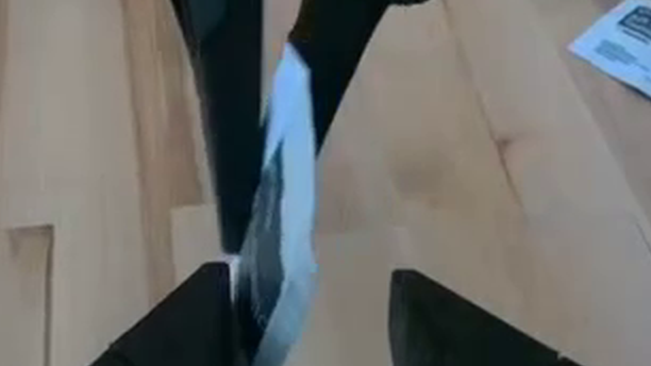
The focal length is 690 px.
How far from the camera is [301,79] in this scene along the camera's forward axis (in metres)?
0.11

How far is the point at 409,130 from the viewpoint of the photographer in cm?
28.7

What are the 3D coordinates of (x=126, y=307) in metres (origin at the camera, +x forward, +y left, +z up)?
(0.234, 0.069, -0.043)

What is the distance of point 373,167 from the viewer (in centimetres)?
27.5

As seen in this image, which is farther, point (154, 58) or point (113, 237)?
point (154, 58)

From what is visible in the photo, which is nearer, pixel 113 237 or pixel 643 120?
pixel 113 237

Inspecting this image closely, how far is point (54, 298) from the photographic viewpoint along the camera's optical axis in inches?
9.19

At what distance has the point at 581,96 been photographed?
303mm

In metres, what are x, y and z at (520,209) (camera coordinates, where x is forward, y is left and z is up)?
(0.268, -0.072, -0.010)

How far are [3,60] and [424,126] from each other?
0.19 m

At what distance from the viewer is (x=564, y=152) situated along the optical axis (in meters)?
0.28

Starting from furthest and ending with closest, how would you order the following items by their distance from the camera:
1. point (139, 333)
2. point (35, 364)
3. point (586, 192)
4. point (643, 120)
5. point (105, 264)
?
point (643, 120)
point (586, 192)
point (105, 264)
point (35, 364)
point (139, 333)

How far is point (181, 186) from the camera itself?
0.867 feet

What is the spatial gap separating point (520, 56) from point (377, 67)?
64mm

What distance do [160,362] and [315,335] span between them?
166mm

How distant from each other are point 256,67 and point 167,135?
168mm

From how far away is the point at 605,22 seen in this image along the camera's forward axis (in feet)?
1.08
